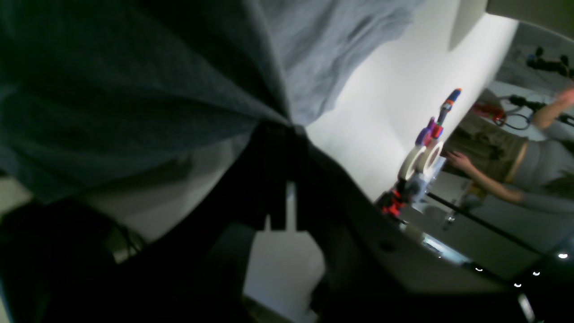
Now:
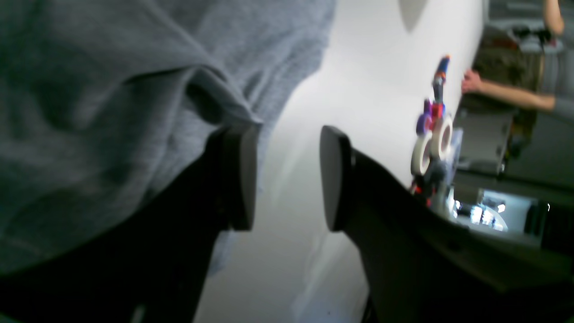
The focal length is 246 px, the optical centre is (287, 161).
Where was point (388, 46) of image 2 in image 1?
[433, 53]
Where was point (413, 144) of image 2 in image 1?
[409, 151]
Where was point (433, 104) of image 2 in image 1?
[436, 123]
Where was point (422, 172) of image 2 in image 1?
[406, 178]
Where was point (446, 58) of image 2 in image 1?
[458, 90]
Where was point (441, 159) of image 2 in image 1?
[423, 174]
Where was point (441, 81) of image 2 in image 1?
[448, 107]
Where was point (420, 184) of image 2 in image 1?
[400, 189]
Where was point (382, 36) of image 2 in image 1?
[435, 42]
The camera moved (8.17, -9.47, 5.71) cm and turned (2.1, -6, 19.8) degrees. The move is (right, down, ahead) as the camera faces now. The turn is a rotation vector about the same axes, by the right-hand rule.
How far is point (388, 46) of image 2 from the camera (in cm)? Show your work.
Match in image 1: (433, 53)
Lens distortion: small
With the camera's turn undone = (433, 53) rotated by (-2.1, 6, -19.8) degrees = (419, 8)
Shift in y = 8 - 46 = -38 px
Pixels from centre = 8 - 161 = -153 px
Depth = (focal length · move down - pixels from centre · move ahead) / shift = (246 · (-9.47) - (-153) · 5.71) / (-38) = (-2329.62 - (-873.63)) / (-38) = -1455.99 / (-38) = 38.3 cm
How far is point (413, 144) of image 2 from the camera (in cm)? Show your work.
Match in image 1: (409, 151)
Lens distortion: small
With the camera's turn undone = (409, 151) rotated by (-2.1, 6, -19.8) degrees = (432, 112)
Shift in y = 112 - 144 = -32 px
Pixels from centre = 112 - 161 = -49 px
Depth = (focal length · move down - pixels from centre · move ahead) / shift = (246 · (-9.47) - (-49) · 5.71) / (-32) = (-2329.62 - (-279.79)) / (-32) = -2049.83 / (-32) = 64.1 cm
